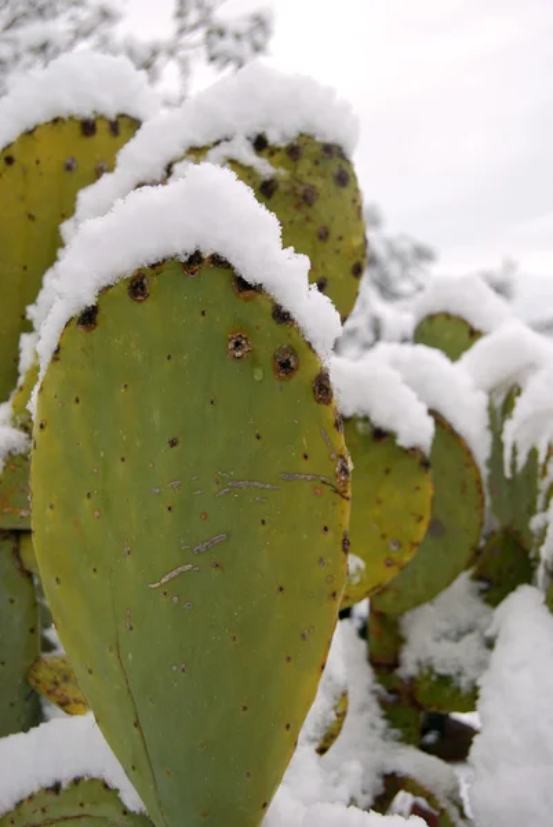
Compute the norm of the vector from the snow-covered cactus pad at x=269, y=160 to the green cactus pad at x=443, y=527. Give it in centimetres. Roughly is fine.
Approx. 40 cm.

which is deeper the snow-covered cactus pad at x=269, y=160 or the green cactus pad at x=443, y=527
The green cactus pad.

